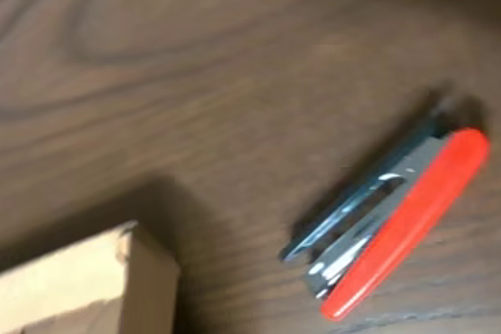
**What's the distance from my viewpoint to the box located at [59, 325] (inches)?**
Maybe 11.6 inches.

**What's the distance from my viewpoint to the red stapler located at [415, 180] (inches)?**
Maybe 8.4 inches.

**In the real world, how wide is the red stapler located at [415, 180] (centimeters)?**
About 3.7 centimeters, judging by the image.

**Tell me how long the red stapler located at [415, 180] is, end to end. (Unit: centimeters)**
My estimate is 9.9 centimeters.

